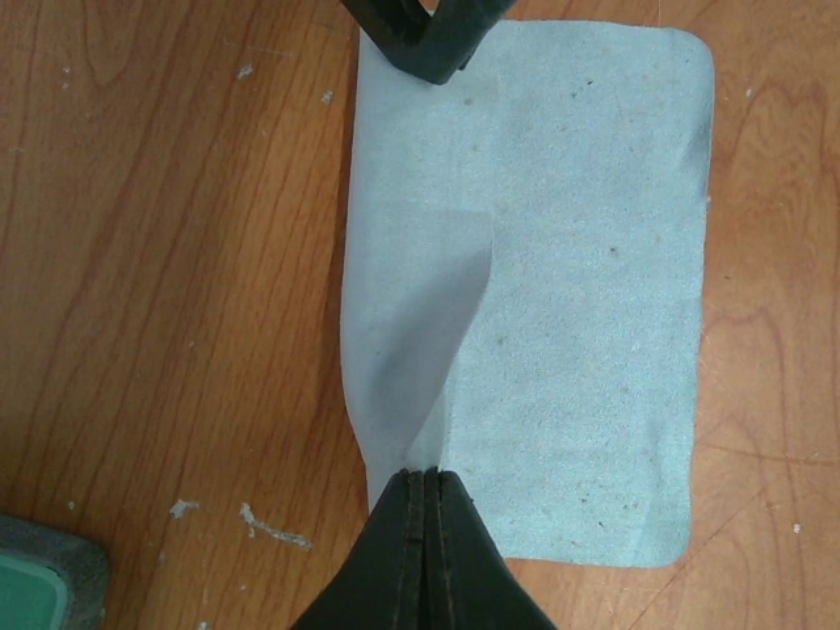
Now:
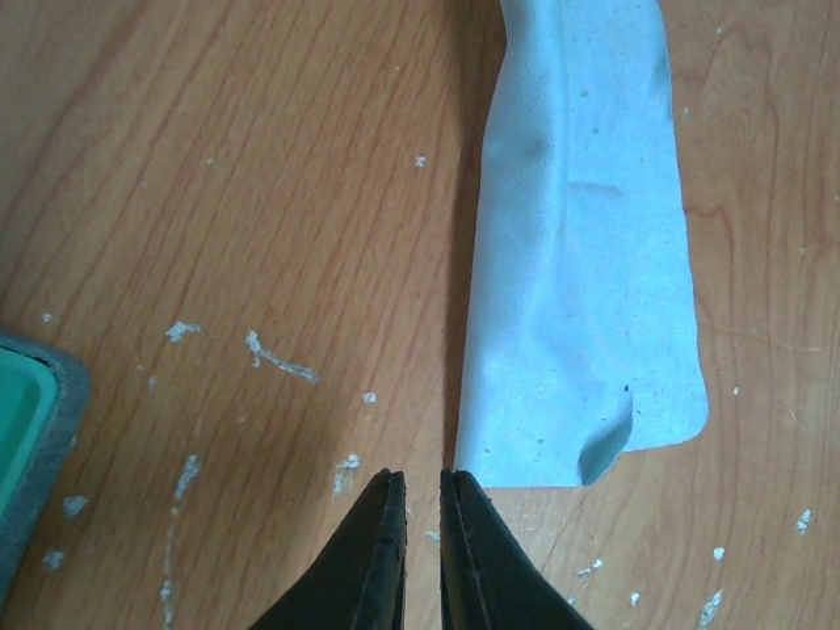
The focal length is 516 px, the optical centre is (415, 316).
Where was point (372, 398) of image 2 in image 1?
hidden
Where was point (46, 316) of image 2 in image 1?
[71, 504]
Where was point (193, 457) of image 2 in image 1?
[204, 624]
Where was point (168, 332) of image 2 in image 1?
[171, 510]
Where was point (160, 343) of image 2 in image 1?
[166, 520]
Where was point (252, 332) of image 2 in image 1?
[245, 504]
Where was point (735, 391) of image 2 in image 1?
[796, 529]
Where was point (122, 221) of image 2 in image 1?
[122, 411]
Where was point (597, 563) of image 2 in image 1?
out of view
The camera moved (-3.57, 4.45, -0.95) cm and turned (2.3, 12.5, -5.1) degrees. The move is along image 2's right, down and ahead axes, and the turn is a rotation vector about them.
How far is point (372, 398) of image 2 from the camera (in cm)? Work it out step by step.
In image 1: hidden, so can't triangulate
Depth ≈ 13.2 cm
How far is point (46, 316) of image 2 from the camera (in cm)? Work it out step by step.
In image 1: (71, 504)
Lens distortion: small
Corrected for the turn = (71, 504) rotated by (-2.3, -12.5, 5.1) degrees = (-153, 526)
Shift in y = 526 − 316 = 210 px
Pixels from centre = 526 − 316 = 210 px
Depth = (focal length × move down − pixels from centre × move ahead) / shift = (516 × 4.45 − 210 × (-0.95)) / 210 = (2296.2 − (-199.5)) / 210 = 2495.7 / 210 = 11.9 cm
